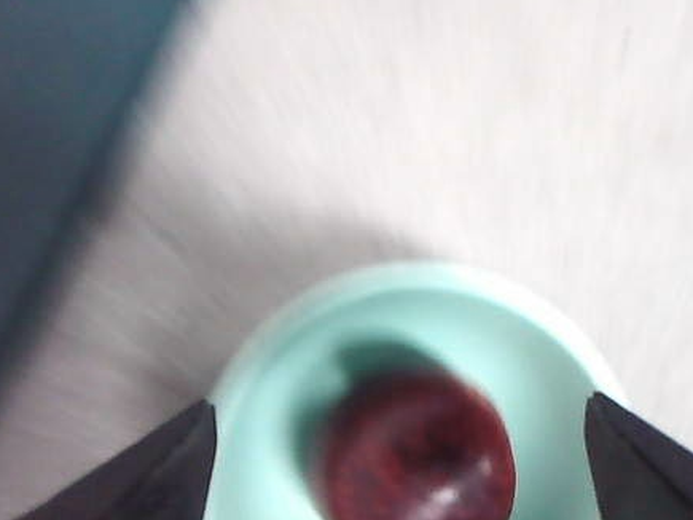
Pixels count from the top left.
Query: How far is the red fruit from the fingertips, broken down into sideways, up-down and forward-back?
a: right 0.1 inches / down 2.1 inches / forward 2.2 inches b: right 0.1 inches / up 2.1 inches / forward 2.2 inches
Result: a
